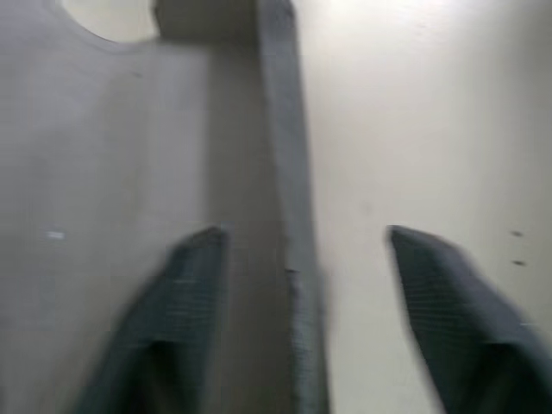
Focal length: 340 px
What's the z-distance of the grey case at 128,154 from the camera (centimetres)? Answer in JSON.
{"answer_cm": 12.2}
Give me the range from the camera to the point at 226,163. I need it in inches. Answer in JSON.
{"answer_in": 4.8}
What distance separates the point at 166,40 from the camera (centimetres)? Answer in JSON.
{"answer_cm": 14.5}
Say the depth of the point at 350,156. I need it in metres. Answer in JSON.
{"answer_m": 0.129}
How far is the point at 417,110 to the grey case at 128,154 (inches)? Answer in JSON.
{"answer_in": 4.6}
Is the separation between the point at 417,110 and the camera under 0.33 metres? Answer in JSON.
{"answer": true}
